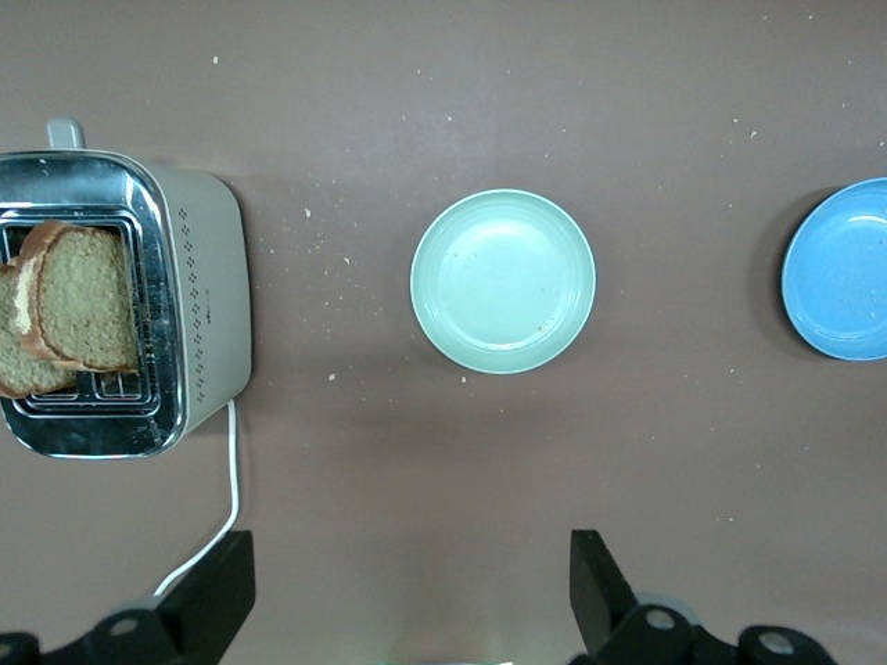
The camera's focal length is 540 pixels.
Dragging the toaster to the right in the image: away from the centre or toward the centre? toward the centre
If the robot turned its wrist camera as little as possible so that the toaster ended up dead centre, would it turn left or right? left
